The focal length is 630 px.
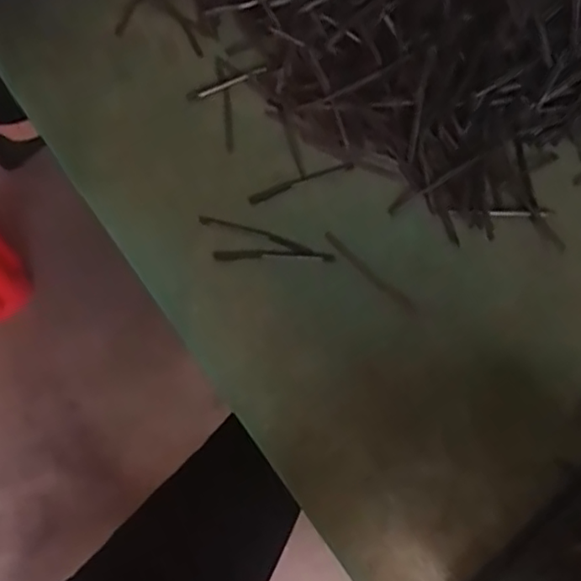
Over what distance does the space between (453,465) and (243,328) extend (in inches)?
7.54

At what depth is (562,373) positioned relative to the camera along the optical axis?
1.605 ft

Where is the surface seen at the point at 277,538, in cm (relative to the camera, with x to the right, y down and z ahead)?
(-1.1, 22.0, 53.7)

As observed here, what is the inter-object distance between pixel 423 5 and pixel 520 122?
0.128m

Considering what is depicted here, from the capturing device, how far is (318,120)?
0.582 metres

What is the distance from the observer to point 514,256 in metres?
0.527

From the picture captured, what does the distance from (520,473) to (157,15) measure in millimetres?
535

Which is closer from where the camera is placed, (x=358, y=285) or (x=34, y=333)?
(x=358, y=285)

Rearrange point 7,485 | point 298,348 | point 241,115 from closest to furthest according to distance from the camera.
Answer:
point 298,348
point 241,115
point 7,485

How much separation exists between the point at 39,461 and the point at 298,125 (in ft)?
2.526

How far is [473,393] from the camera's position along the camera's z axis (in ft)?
1.580

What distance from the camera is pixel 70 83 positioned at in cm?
62.2

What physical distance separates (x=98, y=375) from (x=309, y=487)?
0.717 metres

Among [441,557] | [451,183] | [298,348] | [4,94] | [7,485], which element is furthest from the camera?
[4,94]

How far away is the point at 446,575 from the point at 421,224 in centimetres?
28.1

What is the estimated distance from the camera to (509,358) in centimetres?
49.6

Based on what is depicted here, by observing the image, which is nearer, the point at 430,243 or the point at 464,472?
the point at 464,472

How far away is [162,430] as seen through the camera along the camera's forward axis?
108.3 cm

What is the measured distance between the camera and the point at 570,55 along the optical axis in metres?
0.550

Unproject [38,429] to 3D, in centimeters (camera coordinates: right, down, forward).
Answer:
(-42.9, 23.7, 106.3)

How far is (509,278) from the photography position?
521 millimetres

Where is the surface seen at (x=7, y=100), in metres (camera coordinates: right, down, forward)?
(-0.523, -0.346, 1.237)

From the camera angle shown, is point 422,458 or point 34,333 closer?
point 422,458
